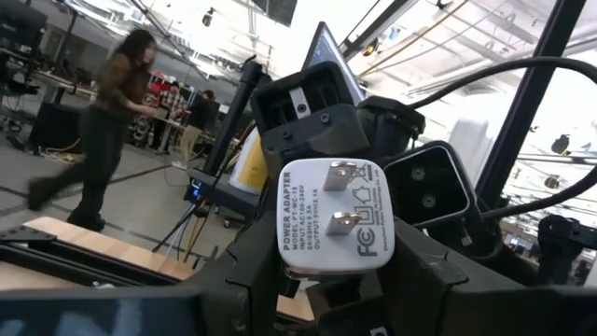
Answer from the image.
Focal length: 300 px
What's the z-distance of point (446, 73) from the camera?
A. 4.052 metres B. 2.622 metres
A
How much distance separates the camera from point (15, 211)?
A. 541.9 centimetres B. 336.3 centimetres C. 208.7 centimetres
C
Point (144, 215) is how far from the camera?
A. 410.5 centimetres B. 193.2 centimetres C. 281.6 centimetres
C
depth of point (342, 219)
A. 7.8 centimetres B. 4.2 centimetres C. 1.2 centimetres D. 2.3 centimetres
A
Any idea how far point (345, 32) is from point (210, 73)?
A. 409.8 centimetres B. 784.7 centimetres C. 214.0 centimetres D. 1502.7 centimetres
C
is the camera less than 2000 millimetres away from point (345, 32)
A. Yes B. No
B
